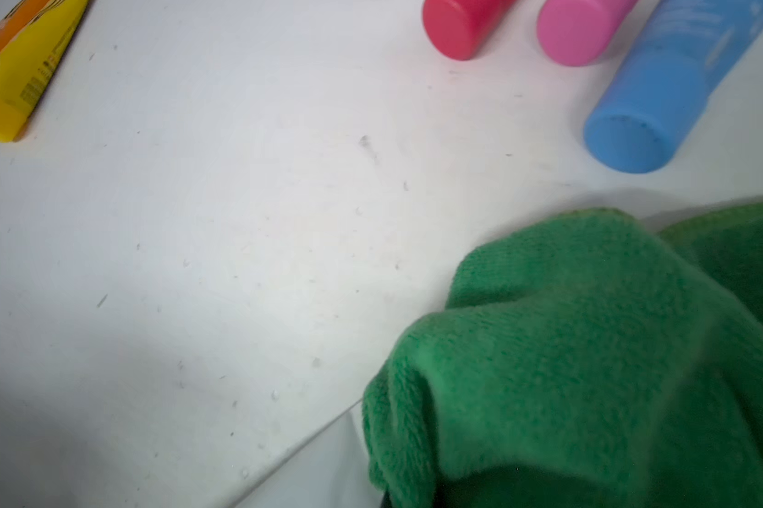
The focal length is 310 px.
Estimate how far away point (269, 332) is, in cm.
12.8
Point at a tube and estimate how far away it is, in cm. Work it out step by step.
Position in the image: (712, 14)
Edge pixels: (647, 23), (723, 78)
Apparent size = √((723 − 647)² + (78 − 23)²) = 94 px
Actual size ≈ 2.9 cm
Depth = focal length × actual size ÷ apparent size = 310 × 2.9 ÷ 94 = 9.6 cm
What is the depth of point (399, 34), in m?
0.149
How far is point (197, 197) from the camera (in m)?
0.157
